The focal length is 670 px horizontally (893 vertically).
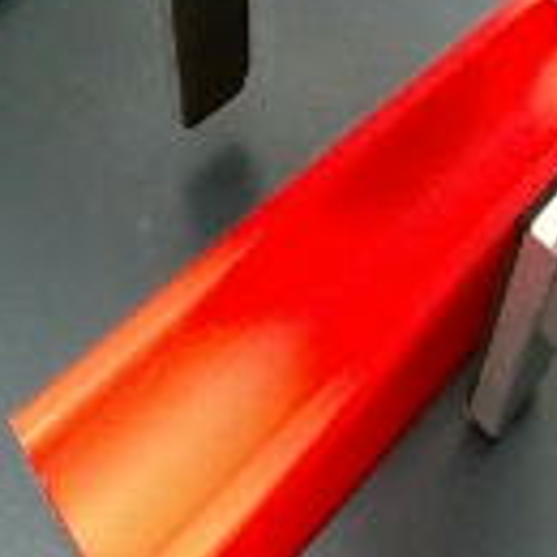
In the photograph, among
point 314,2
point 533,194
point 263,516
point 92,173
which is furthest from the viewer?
point 314,2

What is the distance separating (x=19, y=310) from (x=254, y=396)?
0.206ft

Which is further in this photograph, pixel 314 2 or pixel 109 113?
pixel 314 2

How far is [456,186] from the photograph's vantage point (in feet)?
0.499

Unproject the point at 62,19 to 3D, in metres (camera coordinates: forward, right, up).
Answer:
(0.214, -0.067, 0.060)

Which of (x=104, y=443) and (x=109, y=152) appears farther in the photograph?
(x=109, y=152)

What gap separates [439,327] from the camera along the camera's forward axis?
0.401ft

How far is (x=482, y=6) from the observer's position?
0.210 meters

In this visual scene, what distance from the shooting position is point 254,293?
12.9 cm

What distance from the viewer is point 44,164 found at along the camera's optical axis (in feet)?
0.585

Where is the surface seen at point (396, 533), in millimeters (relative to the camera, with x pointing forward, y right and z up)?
(121, 22, -35)

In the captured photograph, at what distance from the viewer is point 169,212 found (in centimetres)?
16.7

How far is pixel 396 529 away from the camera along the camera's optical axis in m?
0.121

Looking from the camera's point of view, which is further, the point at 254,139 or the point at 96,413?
the point at 254,139

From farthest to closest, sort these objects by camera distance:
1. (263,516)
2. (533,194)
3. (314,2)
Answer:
(314,2), (533,194), (263,516)

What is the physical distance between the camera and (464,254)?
0.124 metres

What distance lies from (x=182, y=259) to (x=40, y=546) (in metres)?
0.059

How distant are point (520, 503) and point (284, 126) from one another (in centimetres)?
9.7

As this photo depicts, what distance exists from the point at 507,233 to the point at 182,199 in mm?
80

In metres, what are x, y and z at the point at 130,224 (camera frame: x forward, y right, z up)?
(0.166, -0.036, 0.009)

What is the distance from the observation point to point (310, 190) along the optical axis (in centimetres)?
13.5

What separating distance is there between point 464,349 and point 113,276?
8.0 cm

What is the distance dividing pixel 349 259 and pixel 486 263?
0.094ft
